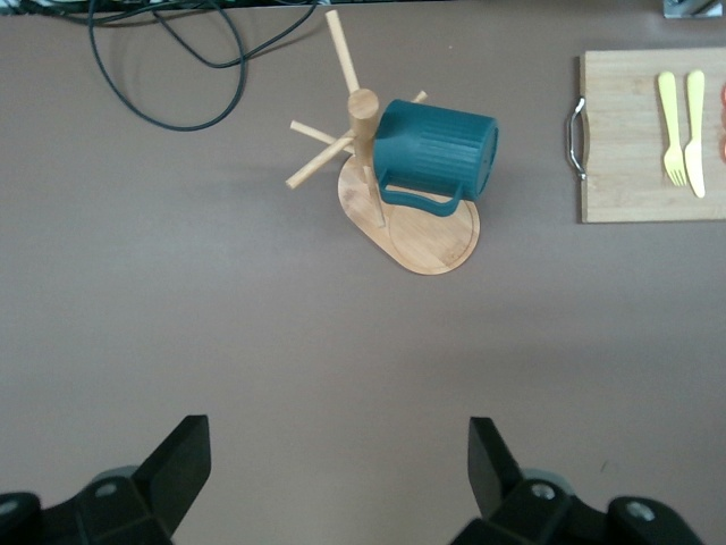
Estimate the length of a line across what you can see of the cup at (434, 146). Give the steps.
True size ≈ 9.0 cm
Edges: (423, 209), (442, 107)
Size in the image = √((442 - 423)² + (209 - 107)²) = 104 px
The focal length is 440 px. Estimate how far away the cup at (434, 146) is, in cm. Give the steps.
Depth = focal length × true size / size in the image = 440 × 9.0 / 104 = 38.1 cm
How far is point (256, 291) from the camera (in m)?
0.64
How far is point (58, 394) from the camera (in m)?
0.65
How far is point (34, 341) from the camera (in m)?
0.64
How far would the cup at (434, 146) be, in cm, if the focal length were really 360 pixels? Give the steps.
Depth = focal length × true size / size in the image = 360 × 9.0 / 104 = 31.2 cm
